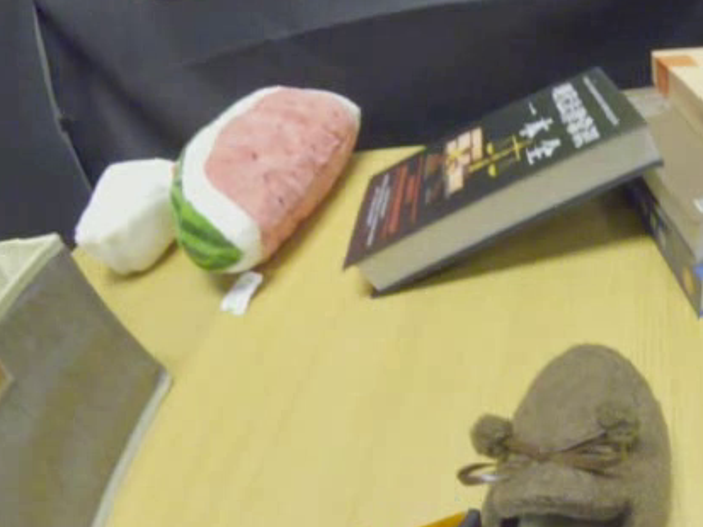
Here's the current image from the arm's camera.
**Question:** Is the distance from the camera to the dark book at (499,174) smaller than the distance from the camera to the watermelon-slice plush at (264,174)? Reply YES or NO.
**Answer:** YES

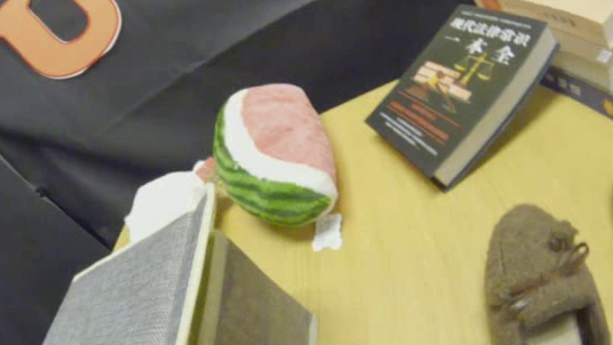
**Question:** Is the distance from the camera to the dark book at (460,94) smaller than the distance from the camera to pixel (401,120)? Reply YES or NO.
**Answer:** YES

